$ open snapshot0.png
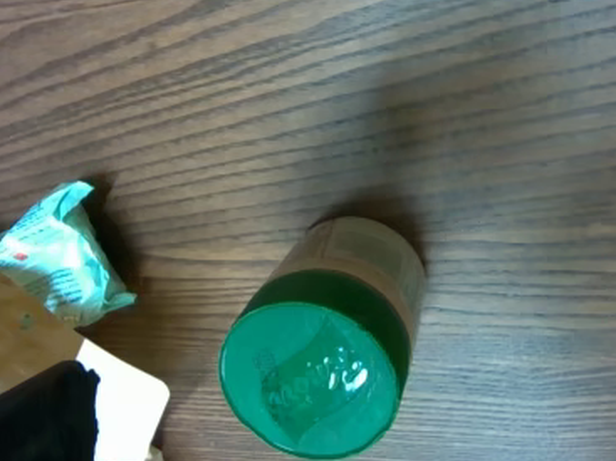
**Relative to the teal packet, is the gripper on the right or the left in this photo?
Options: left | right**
right

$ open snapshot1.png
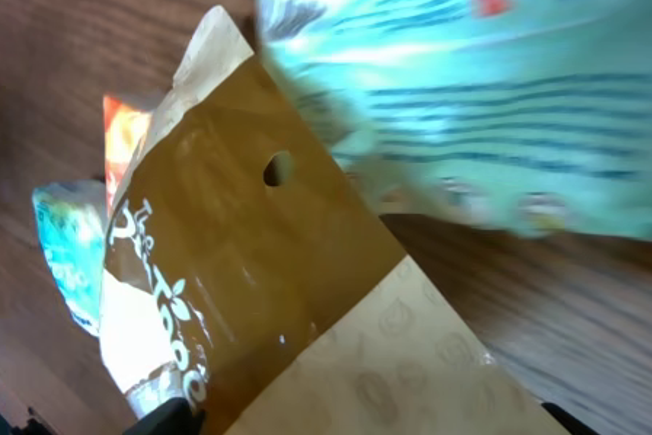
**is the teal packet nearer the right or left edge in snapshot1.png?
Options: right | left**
left

